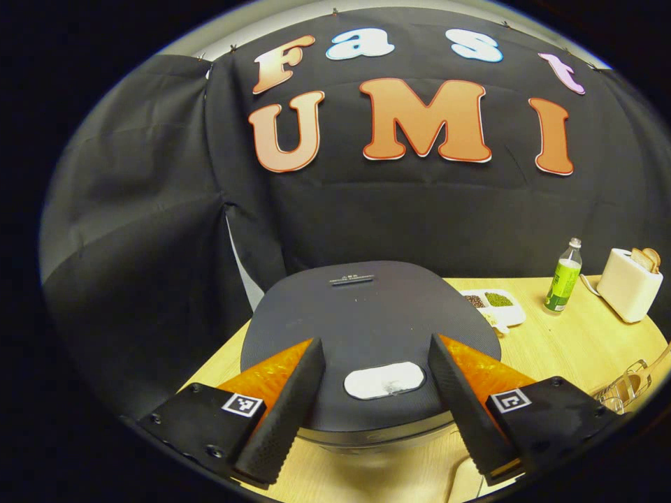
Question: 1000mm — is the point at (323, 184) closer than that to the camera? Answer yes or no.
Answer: yes

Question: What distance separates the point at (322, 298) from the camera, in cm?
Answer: Somewhere near 22.7cm.

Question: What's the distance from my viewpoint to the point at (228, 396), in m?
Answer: Depth: 0.071m.

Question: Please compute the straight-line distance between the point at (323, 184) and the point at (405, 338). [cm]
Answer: 62.6cm

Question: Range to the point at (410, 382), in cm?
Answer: Approximately 11.4cm.

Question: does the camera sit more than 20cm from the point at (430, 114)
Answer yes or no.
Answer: yes

